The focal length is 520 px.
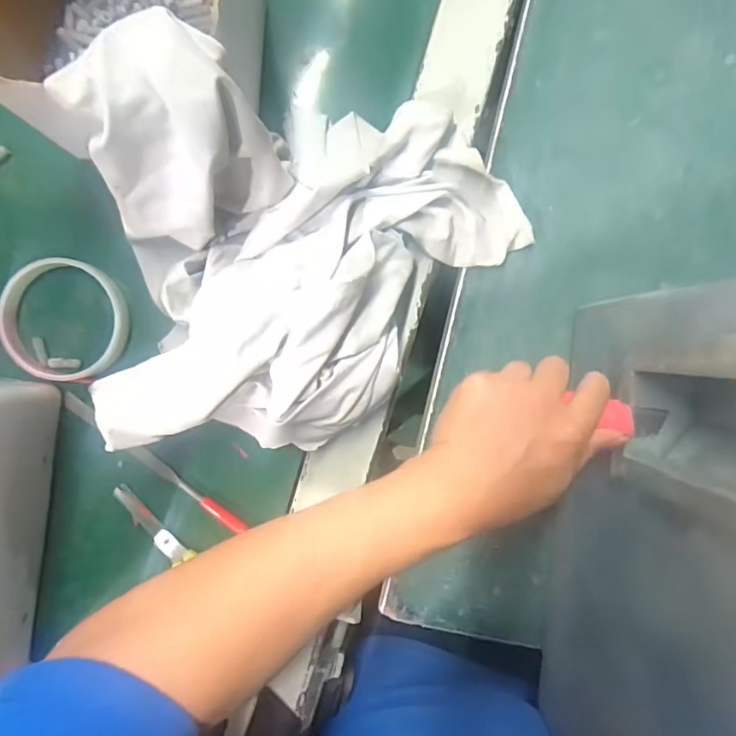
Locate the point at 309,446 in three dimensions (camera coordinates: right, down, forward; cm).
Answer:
(-4.0, 5.3, 34.8)

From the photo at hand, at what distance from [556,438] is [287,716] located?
0.719 feet

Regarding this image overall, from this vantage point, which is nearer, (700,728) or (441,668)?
(700,728)

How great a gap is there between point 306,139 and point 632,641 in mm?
359

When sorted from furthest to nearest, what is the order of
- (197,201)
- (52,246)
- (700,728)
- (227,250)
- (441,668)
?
(441,668) > (52,246) > (227,250) > (197,201) > (700,728)

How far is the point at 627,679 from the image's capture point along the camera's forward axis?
27.7 centimetres

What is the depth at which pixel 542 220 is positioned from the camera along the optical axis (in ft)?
1.244

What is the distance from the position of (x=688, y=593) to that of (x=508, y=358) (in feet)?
0.614

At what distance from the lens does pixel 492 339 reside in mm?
382

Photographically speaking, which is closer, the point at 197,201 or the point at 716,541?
the point at 716,541

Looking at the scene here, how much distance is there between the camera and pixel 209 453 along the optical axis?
371 millimetres

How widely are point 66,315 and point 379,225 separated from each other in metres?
0.227

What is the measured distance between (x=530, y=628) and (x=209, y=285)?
1.109ft

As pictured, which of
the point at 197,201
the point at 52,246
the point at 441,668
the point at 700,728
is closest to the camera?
the point at 700,728

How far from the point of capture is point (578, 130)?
1.244ft

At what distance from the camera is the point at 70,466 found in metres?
0.369

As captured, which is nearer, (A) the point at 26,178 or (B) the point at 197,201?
(B) the point at 197,201

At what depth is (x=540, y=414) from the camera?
265 mm

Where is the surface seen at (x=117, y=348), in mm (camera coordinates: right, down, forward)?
(-174, -14, 361)

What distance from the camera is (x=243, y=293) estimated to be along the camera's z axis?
1.056 feet

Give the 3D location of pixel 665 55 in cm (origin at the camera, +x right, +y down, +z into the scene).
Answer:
(21.5, -22.6, 38.1)

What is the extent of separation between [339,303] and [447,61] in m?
0.202

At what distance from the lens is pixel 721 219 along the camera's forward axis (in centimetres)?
38.7
